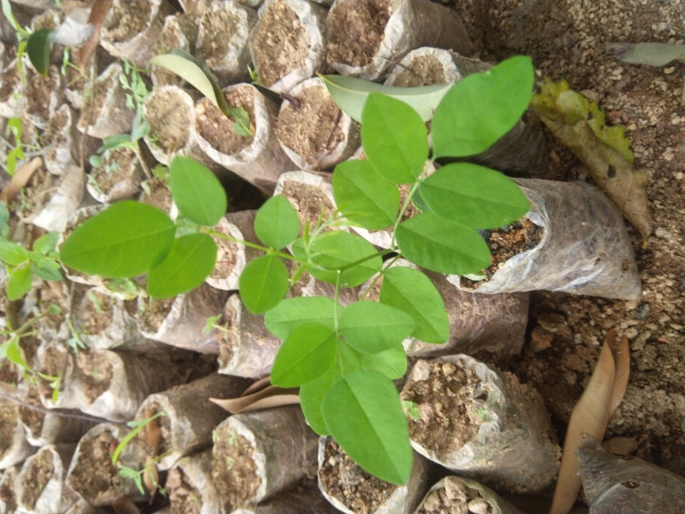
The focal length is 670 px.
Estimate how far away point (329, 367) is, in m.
0.34
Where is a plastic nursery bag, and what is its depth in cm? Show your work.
Location: (569, 247)
Opposite edges: (450, 275), (628, 239)
Apparent size = √((628 - 450)² + (275 - 239)²) = 182 px
Real size ≈ 12.5 cm
Distance = focal length · real size / apparent size = 670 · 12.5 / 182 = 46.0 cm
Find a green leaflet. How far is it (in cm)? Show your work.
Location: (119, 240)
Opposite edges: (59, 258), (174, 225)
Apparent size = √((174 - 59)² + (258 - 225)²) = 120 px
Real size ≈ 5.6 cm
Distance = focal length · real size / apparent size = 670 · 5.6 / 120 = 31.3 cm
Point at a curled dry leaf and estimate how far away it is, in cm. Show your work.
Location: (597, 149)
Opposite edges: (545, 79), (651, 232)
Apparent size = √((651 - 545)² + (232 - 79)²) = 186 px
Real size ≈ 14.2 cm
Distance = focal length · real size / apparent size = 670 · 14.2 / 186 = 51.2 cm
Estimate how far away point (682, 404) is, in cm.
49.0
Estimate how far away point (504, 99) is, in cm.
30.7
